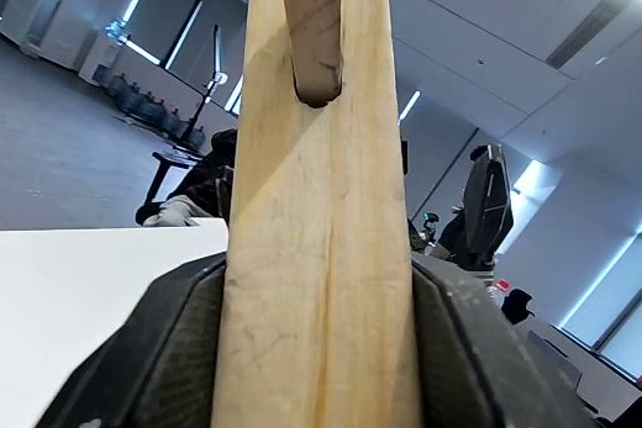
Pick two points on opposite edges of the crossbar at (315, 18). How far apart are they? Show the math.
True span ~ 1.1 cm
Opposite edges: (286, 18), (339, 18)
Span in the image = 339 - 286 = 53 px
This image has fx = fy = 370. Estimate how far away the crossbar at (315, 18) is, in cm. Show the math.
Distance from the camera = focal length * true span / span in the image = 370 * 1.1 / 53 = 7.7 cm
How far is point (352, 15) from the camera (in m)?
0.102
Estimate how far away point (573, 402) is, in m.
0.053
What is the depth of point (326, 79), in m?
0.088
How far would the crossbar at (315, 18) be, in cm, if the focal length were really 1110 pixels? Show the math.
Distance from the camera = focal length * true span / span in the image = 1110 * 1.1 / 53 = 23.0 cm
